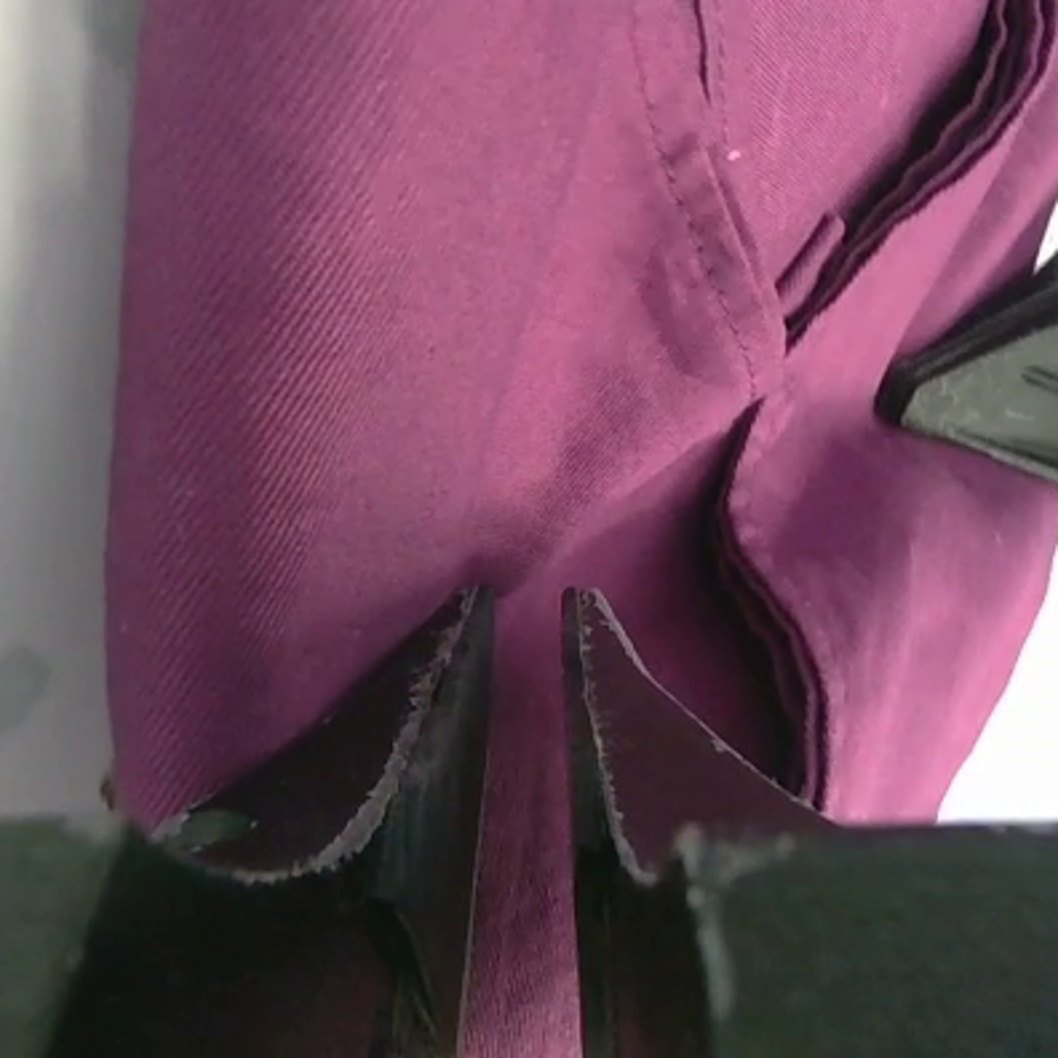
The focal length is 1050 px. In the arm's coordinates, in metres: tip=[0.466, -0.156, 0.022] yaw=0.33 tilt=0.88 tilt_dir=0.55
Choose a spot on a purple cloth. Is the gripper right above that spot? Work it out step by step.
Purple cloth: pixel (583, 116)
Where the gripper would land: (528, 597)
Offset right in the image ≈ 0.014 m
Offset up in the image ≈ 0.065 m
Image right, in the arm's axes = (cos(yaw), sin(yaw)) = (cos(0.33), sin(0.33)) = (0.946, 0.324)
Image up, in the arm's axes = (-sin(yaw), cos(yaw)) = (-0.324, 0.946)
Move = offset right * image right + offset up * image up = 0.014 * (0.946, 0.324) + 0.065 * (-0.324, 0.946) = (-0.008, 0.066) m
Target = tip + move = (0.466, -0.156) + (-0.008, 0.066) = (0.458, -0.090) m
Distance to move = sqrt((-0.008)^2 + 0.066^2) = 0.066 m
Lined up (within 0.02 m)? 0.066 >= 0.02, so no
